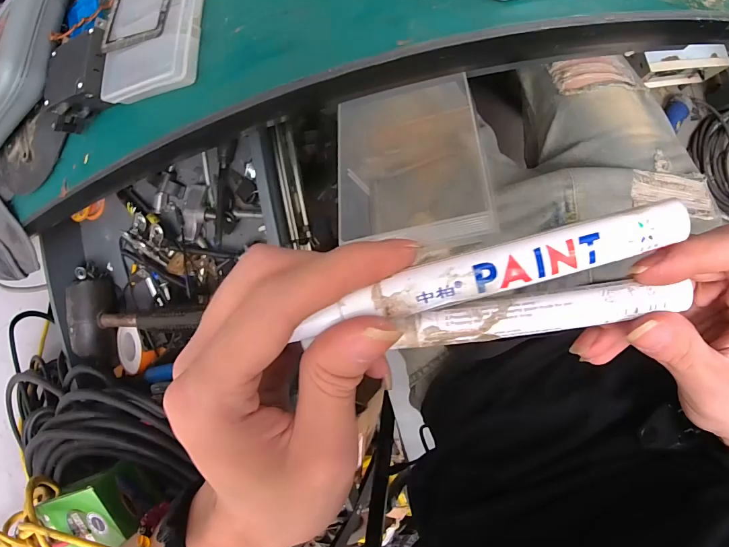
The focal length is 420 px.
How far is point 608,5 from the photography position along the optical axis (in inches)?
5.59

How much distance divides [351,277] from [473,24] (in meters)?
0.13

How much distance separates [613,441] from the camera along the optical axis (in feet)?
0.77

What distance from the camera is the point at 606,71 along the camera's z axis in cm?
34.7

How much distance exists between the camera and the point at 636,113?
34.7 centimetres

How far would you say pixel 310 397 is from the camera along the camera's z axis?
128 mm

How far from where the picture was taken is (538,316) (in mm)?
127

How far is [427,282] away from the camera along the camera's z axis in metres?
0.12

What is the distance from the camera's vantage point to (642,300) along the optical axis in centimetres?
12.0

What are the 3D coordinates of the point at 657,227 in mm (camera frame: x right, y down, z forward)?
(88, -14, 103)

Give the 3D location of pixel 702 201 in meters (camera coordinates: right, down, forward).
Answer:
(0.351, -0.074, 0.323)

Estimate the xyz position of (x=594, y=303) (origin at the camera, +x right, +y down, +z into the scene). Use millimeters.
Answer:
(76, 10, 123)

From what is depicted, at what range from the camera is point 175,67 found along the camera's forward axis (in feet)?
0.57
